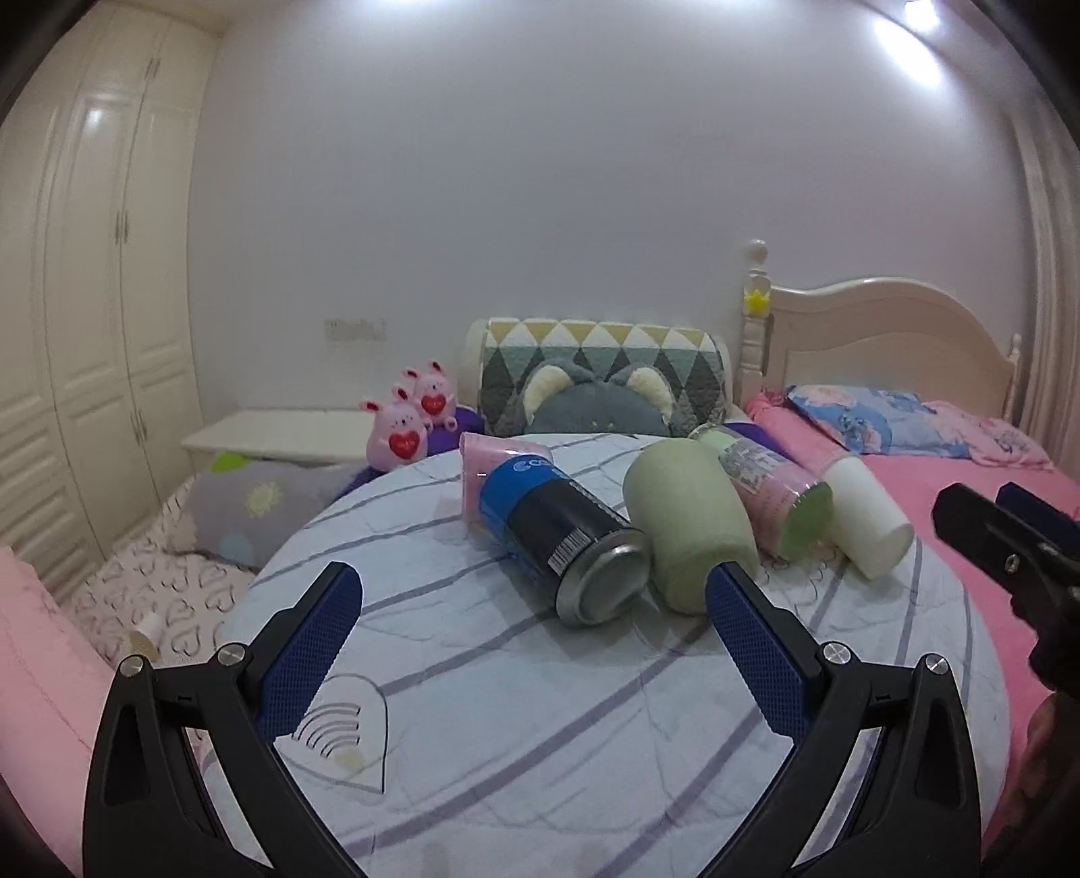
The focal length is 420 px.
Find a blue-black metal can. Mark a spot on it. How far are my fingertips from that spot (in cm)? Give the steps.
Where the fingertips would meet: pixel (529, 552), depth ≈ 13.1 cm
Blue-black metal can: pixel (579, 550), depth ≈ 19.6 cm
Forward = object depth - fingertip depth = 19.6 - 13.1 = 6.5 cm
Right of the fingertips ≈ 2.4 cm
Down from the fingertips ≈ 1.6 cm
Total distance = √(forward² + right² + down²) = √(6.5² + 2.4² + 1.6²) = 7.1 cm
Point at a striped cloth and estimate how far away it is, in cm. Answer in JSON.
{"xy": [541, 748], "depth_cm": 14.0}
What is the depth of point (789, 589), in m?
0.227
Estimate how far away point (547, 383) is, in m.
0.981
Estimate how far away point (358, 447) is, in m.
1.102
